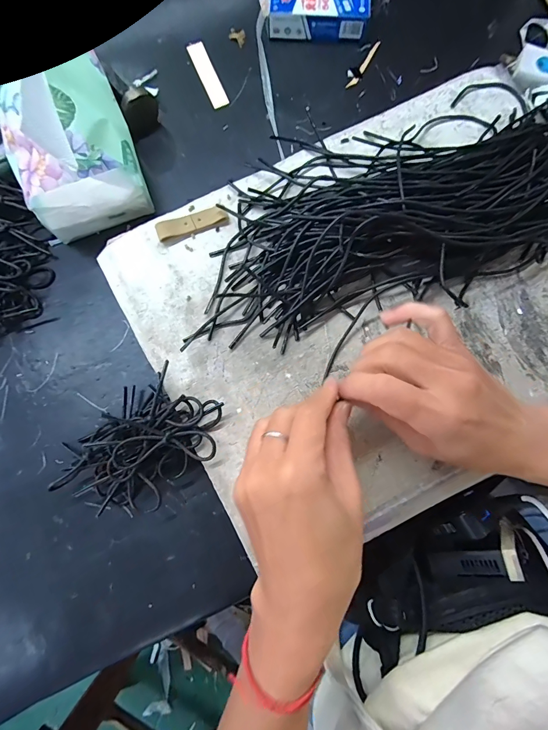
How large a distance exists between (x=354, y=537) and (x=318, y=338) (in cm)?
14.9

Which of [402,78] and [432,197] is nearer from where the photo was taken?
[432,197]

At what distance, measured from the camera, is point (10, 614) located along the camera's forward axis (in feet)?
0.839

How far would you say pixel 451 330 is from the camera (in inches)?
8.53

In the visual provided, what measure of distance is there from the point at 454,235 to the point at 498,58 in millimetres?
260

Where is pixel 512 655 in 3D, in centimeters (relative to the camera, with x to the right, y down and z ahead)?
(15.5, 19.0, 22.4)

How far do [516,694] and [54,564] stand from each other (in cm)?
32.0

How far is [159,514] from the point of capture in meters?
0.271

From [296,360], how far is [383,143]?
20.7cm

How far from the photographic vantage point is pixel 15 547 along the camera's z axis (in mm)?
267

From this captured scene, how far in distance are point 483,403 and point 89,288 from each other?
1.073 feet

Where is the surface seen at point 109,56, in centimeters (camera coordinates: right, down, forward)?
(-17.0, -31.9, 35.4)

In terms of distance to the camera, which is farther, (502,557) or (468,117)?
(468,117)

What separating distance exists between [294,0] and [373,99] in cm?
12.9

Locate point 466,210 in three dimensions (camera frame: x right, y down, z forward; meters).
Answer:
(0.143, -0.115, 0.255)

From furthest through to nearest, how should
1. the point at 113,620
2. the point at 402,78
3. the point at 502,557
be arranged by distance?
the point at 402,78 → the point at 502,557 → the point at 113,620

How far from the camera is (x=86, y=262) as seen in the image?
12.83 inches

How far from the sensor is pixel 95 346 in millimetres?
305

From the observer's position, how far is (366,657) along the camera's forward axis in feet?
0.993

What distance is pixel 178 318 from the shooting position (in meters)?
0.278

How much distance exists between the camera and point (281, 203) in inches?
11.20

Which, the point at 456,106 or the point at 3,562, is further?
the point at 456,106

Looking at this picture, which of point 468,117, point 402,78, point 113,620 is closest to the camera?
point 113,620
